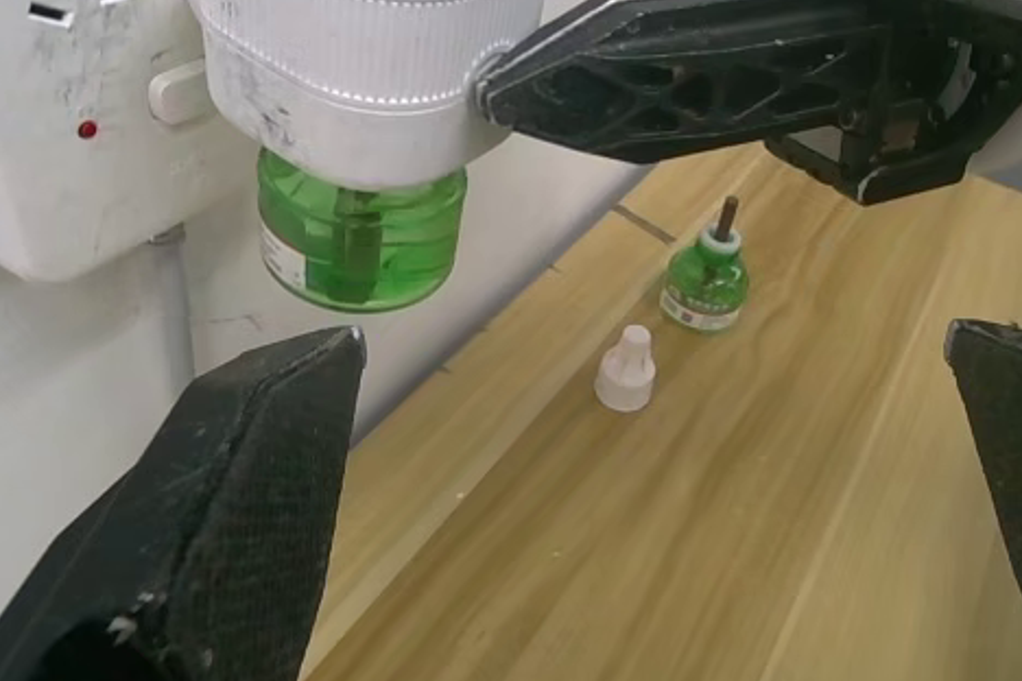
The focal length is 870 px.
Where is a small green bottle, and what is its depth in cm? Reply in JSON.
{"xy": [704, 276], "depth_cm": 44.8}
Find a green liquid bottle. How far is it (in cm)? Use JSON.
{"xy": [359, 225], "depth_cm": 16.9}
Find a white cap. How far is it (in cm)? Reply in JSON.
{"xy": [625, 369], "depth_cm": 40.0}
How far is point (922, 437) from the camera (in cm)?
42.2
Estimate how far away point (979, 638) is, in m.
0.341
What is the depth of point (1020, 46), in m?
0.136
